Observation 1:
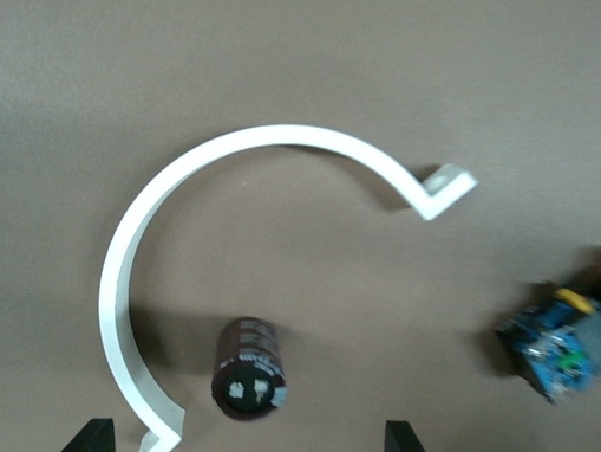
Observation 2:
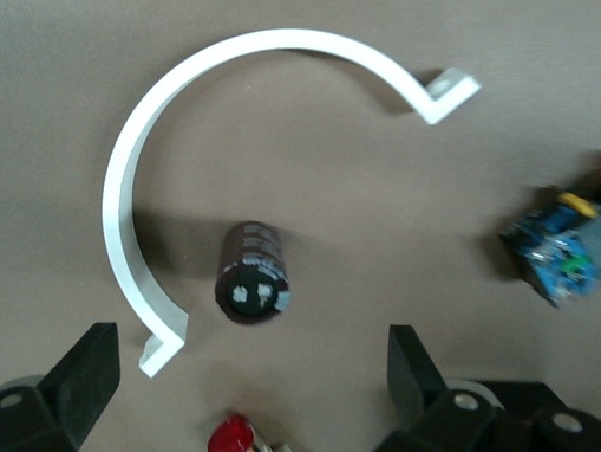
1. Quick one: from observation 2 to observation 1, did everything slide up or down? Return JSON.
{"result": "down"}
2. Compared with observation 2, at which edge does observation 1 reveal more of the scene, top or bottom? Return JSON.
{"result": "top"}
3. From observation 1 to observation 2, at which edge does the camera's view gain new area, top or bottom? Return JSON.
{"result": "bottom"}
